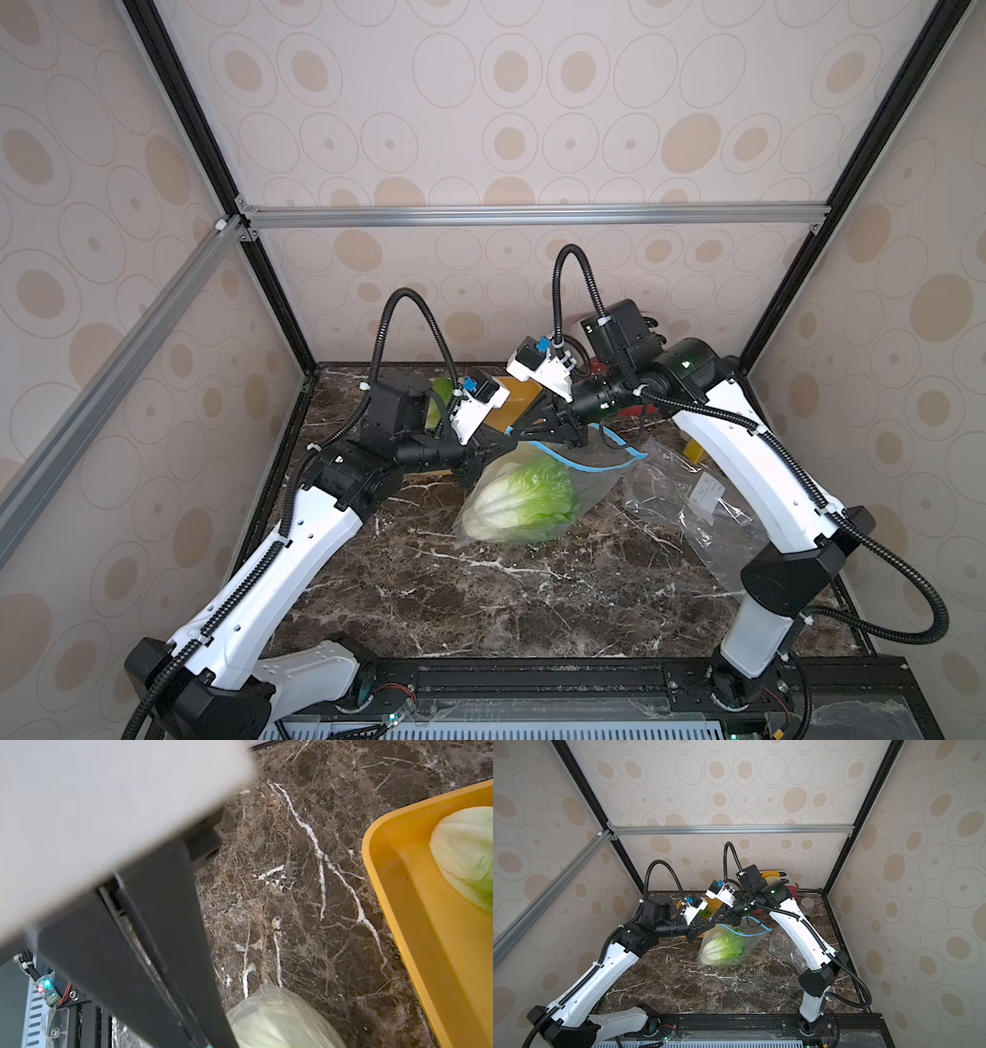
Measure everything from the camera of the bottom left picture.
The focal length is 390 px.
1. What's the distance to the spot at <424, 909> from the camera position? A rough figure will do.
48 cm
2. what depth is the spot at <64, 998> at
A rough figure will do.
49 cm
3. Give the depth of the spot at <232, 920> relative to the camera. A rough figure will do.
52 cm
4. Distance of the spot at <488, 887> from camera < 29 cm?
Nope
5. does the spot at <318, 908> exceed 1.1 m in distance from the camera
Nope
